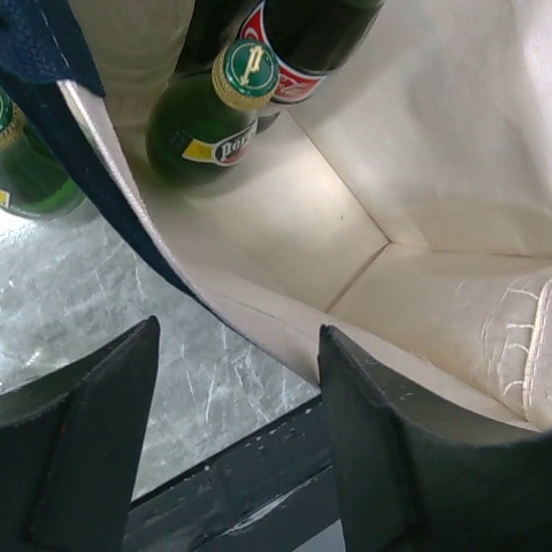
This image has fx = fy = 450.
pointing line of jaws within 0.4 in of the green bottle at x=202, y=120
No
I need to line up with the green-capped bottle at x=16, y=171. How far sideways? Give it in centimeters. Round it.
That's 11 cm left.
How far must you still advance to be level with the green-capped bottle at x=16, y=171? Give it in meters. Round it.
The green-capped bottle at x=16, y=171: 0.09 m.
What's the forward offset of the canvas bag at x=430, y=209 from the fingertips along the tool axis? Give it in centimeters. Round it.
About 18 cm, forward only.
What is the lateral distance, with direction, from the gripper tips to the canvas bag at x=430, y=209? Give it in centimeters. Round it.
14 cm right to line up with the canvas bag at x=430, y=209.
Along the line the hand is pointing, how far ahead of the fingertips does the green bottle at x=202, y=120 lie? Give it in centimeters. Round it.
Roughly 13 cm.
